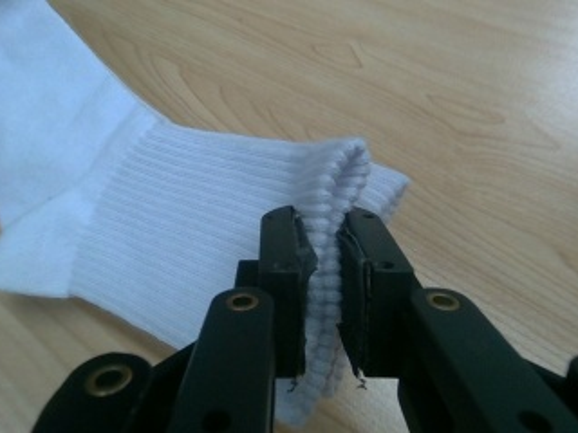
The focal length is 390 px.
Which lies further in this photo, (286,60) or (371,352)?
(286,60)

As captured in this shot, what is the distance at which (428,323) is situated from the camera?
6.5 cm

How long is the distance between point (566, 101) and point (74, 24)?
0.912 ft

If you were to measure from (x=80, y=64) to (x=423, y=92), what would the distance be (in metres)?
0.172

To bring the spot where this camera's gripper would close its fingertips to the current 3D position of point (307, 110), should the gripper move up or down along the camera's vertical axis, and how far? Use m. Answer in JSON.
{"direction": "up", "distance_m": 0.059}

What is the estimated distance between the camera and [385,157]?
179mm

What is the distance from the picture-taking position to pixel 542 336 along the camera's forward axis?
0.140 m

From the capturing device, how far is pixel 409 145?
0.596 feet

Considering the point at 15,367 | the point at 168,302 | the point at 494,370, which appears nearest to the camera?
the point at 494,370

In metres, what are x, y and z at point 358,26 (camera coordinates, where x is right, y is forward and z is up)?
(0.039, 0.221, 0.108)

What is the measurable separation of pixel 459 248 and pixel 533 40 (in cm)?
13.1

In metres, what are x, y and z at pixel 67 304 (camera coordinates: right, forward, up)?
(-0.090, 0.158, -0.036)

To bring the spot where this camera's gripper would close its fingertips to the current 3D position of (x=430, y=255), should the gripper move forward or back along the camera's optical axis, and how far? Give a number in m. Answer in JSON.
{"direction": "forward", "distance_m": 0.044}

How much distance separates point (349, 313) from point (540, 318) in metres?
0.099

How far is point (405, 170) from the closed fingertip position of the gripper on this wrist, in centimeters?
8.2

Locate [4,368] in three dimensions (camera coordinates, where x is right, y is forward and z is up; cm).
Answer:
(-10.9, 14.8, -5.9)

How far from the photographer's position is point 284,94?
20.1cm

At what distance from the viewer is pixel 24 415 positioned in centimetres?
14.0

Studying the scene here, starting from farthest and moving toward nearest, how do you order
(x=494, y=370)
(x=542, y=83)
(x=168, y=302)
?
(x=542, y=83) → (x=168, y=302) → (x=494, y=370)

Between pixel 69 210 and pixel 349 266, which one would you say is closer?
pixel 349 266

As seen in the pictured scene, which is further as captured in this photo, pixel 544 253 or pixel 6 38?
pixel 6 38

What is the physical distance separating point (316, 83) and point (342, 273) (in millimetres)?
140

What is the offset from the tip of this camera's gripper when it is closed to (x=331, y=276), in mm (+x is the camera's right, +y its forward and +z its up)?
(3, -22, -8)

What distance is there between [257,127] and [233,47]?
61mm

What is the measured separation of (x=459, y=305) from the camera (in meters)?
0.070

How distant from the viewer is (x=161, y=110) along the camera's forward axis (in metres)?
0.202

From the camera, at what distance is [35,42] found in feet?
0.648
